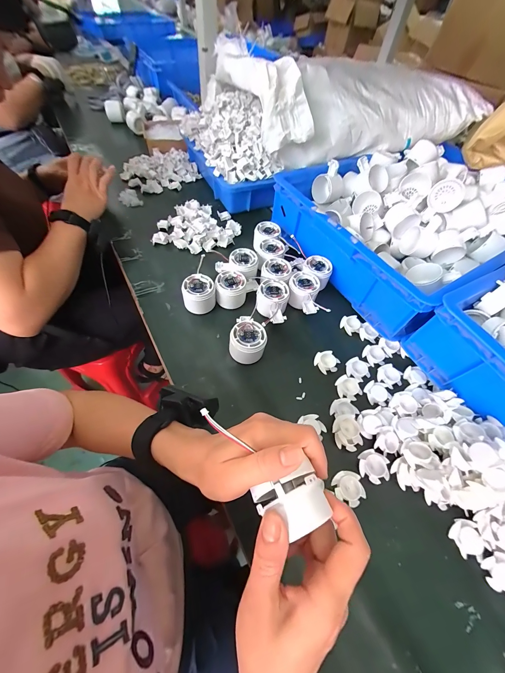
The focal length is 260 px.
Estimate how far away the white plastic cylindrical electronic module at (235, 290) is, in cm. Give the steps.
Edges: (215, 285), (256, 285)
Real size ≈ 7.8 cm
Size in pixels = 256 - 215 = 41 px
Depth = focal length × real size / size in pixels = 260 × 7.8 / 41 = 49.5 cm
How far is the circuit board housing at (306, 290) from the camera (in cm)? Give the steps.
Edges: (304, 271), (304, 312)
Real size ≈ 7.8 cm
Size in pixels = 312 - 271 = 41 px
Depth = focal length × real size / size in pixels = 260 × 7.8 / 41 = 49.5 cm
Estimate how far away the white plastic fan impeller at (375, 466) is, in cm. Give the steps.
Edges: (373, 449), (373, 483)
Real size ≈ 4.7 cm
Size in pixels = 483 - 449 = 34 px
Depth = focal length × real size / size in pixels = 260 × 4.7 / 34 = 35.9 cm
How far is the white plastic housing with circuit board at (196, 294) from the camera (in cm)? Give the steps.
Edges: (198, 273), (198, 315)
Real size ≈ 7.7 cm
Size in pixels = 315 - 273 = 42 px
Depth = focal length × real size / size in pixels = 260 × 7.7 / 42 = 47.7 cm
